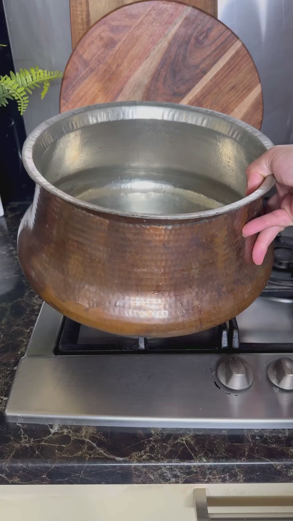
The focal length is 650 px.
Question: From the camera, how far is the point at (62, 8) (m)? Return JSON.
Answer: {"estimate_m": 1.056}

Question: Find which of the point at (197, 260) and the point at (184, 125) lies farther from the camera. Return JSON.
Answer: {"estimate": "point at (184, 125)"}

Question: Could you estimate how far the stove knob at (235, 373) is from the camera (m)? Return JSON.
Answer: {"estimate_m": 0.760}

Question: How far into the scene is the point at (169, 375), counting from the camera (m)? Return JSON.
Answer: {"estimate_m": 0.780}

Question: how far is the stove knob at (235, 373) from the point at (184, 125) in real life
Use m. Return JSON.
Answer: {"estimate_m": 0.331}

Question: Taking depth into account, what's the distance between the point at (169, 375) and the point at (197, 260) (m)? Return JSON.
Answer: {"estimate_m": 0.176}

